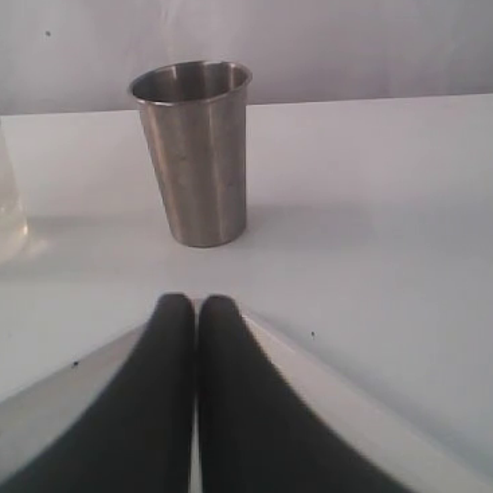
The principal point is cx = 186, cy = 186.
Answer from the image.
Give the 3D coordinates of the steel tumbler relative to the camera origin, in cm, with the axis convention x right, y down, z forward. -> (0.4, -1.9, 45.6)
